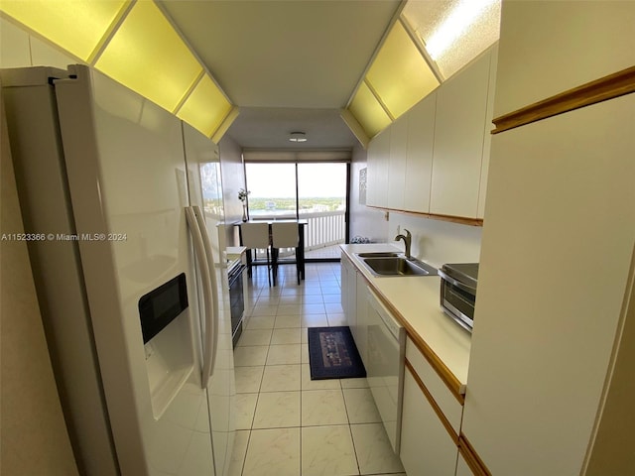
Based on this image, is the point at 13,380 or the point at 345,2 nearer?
the point at 13,380

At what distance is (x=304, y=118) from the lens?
329 centimetres

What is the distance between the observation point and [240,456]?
1520 mm

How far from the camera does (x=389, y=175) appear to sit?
239 centimetres

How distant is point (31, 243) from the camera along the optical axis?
0.56 meters

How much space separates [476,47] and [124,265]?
197cm

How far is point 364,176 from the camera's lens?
382 cm

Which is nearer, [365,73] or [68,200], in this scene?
[68,200]

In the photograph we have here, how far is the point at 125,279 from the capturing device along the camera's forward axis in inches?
23.7

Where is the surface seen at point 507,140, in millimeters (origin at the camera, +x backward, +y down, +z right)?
(-608, -241, 468)

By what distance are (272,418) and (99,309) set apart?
65.3 inches

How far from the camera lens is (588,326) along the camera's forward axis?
44cm

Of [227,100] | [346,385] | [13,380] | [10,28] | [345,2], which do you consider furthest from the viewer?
[227,100]

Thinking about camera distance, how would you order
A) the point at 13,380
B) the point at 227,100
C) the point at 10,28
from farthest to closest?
1. the point at 227,100
2. the point at 10,28
3. the point at 13,380

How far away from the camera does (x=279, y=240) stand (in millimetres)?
4426

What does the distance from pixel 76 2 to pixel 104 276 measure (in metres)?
1.52

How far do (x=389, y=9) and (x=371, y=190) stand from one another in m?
1.81

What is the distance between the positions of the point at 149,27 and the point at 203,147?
1076mm

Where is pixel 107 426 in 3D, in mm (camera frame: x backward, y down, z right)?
(-635, 487, -540)

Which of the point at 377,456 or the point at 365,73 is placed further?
the point at 365,73

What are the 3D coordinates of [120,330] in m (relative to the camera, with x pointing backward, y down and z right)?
(-0.59, 0.22, -0.47)

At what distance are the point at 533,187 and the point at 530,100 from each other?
0.63 ft

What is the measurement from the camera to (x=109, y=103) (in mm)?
570
